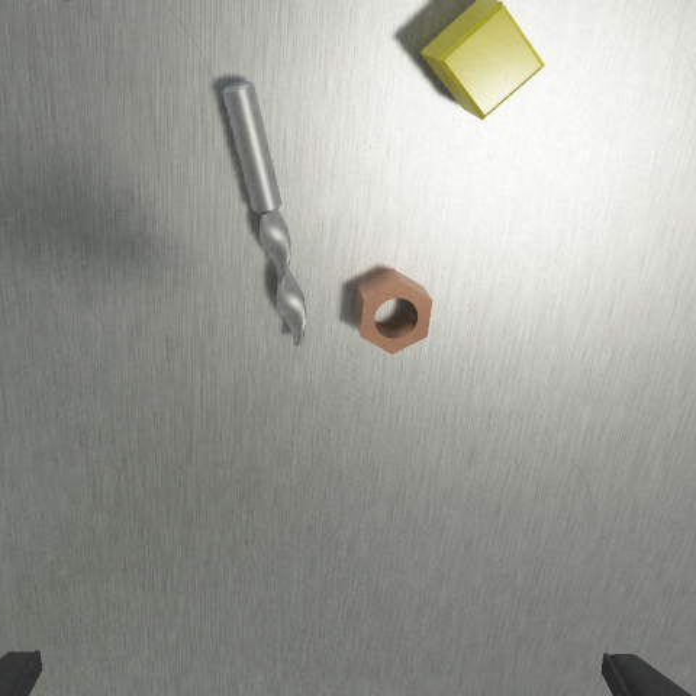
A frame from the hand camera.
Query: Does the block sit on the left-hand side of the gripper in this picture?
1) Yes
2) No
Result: 2
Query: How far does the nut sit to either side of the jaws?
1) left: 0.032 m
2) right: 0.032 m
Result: 2
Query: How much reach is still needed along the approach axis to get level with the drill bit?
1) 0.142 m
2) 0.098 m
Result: 1
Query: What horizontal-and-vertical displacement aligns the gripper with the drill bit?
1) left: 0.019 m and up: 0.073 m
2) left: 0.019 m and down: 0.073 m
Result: 1
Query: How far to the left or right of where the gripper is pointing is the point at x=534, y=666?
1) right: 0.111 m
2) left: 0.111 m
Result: 1
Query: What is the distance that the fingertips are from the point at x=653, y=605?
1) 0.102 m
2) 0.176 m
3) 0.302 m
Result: 3
